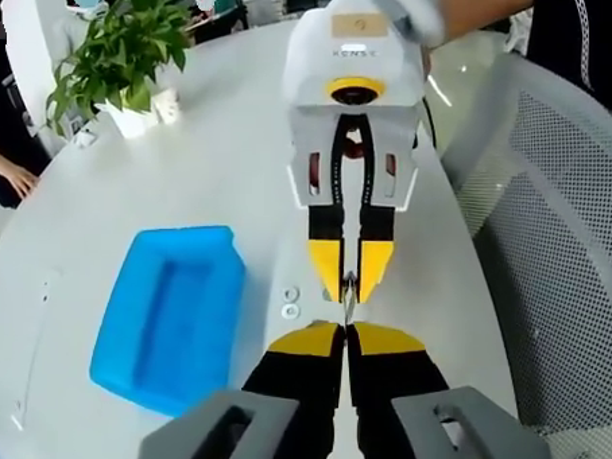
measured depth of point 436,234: 258 millimeters
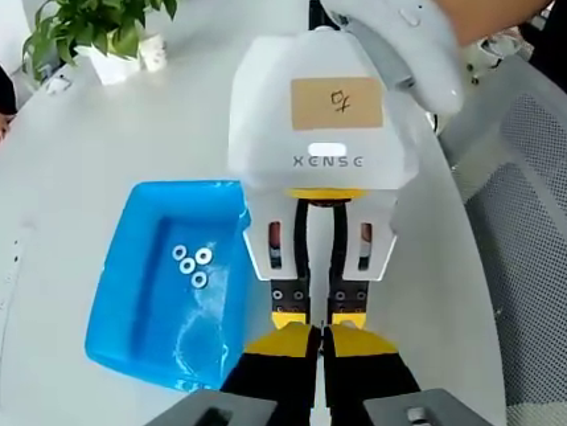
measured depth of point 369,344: 87 millimeters
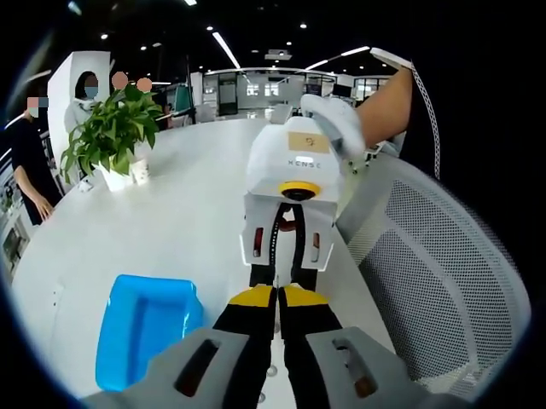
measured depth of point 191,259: 251 millimeters
